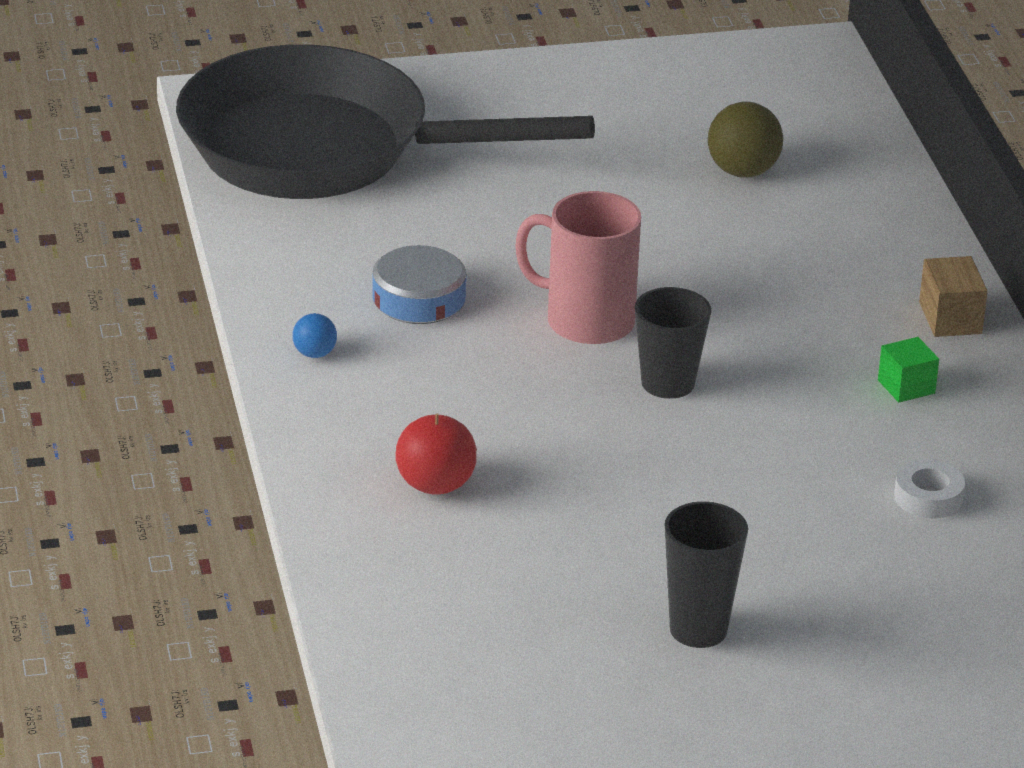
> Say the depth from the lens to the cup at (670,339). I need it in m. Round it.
3.1 m
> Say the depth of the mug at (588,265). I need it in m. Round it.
3.2 m
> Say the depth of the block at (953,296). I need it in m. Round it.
3.3 m
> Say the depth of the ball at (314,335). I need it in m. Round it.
3.2 m
